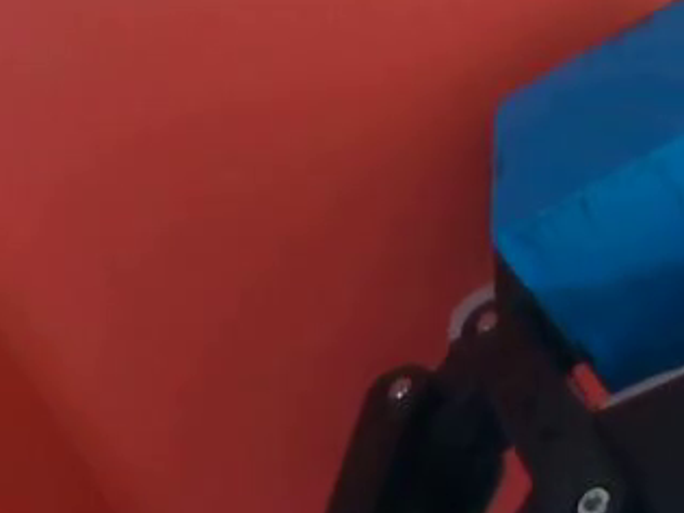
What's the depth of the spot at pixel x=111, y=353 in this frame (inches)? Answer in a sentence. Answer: From where the picture was taken, the spot at pixel x=111, y=353 is about 13.2in away.
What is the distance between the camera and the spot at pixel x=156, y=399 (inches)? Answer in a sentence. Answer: Measured from the camera, the spot at pixel x=156, y=399 is 13.4in away.
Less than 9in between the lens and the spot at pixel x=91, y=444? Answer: No
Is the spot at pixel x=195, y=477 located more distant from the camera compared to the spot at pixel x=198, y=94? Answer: Yes
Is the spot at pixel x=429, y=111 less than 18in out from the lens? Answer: Yes
